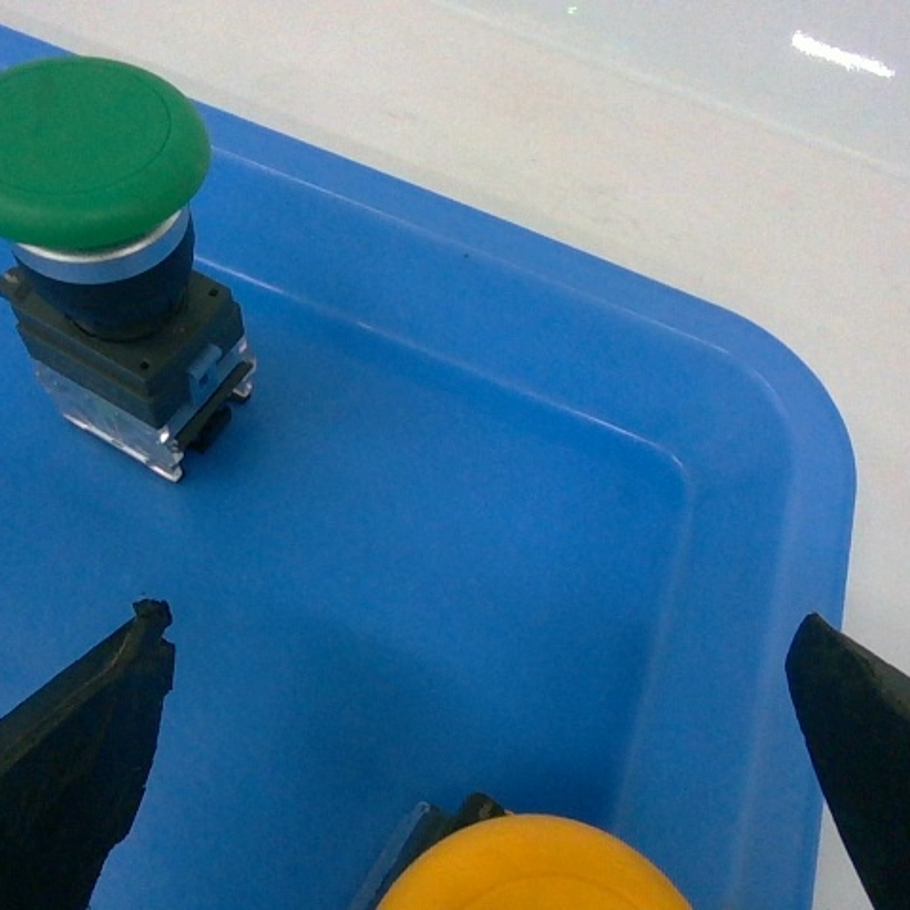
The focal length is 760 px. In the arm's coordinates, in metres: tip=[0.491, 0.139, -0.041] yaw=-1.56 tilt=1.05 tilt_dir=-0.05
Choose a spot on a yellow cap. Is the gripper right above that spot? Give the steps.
Yellow cap: at (541, 871)
Spot straight below the gripper: (420, 731)
Error right in the picture ~ 0.004 m
Error up in the picture ~ -0.028 m
Picture right, in the arm's axes = (cos(yaw), sin(yaw)) = (cos(-1.56), sin(-1.56)) = (0.011, -1.000)
Picture up, in the arm's axes = (-sin(yaw), cos(yaw)) = (1.000, 0.011)
Move = error right * picture right + error up * picture up = 0.004 * (0.011, -1.000) + (-0.028) * (1.000, 0.011) = (-0.028, -0.004) m
New position = tip + move = (0.491, 0.139) + (-0.028, -0.004) = (0.463, 0.135) m
Distance to move = sqrt((-0.028)**2 + (-0.004)**2) = 0.028 m
Lined up (within 0.02 m)? 0.028 >= 0.02, so no
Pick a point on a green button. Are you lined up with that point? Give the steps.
Green button: at (78, 150)
Spot straight below the gripper: (420, 731)
Error right in the picture ~ -0.060 m
Error up in the picture ~ 0.066 m
Picture right, in the arm's axes = (cos(yaw), sin(yaw)) = (cos(-1.56), sin(-1.56)) = (0.011, -1.000)
Picture up, in the arm's axes = (-sin(yaw), cos(yaw)) = (1.000, 0.011)
Move = error right * picture right + error up * picture up = -0.060 * (0.011, -1.000) + 0.066 * (1.000, 0.011) = (0.065, 0.061) m
New position = tip + move = (0.491, 0.139) + (0.065, 0.061) = (0.556, 0.200) m
Distance to move = sqrt(0.065**2 + 0.061**2) = 0.089 m
Lined up (within 0.02 m)? 0.089 >= 0.02, so no
